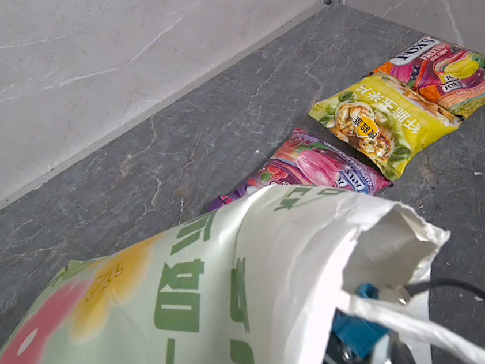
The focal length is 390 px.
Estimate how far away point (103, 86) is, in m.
0.505
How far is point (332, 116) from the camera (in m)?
0.454
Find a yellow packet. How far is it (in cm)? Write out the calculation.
Location: (375, 115)
Endpoints: (358, 149), (407, 88)
Apparent span = sqrt((407 - 358)^2 + (149 - 88)^2) = 78 px
Actual span ≈ 9.5 cm
Depth = focal length * actual span / apparent span = 390 * 9.5 / 78 = 47.5 cm
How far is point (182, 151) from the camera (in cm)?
48.9
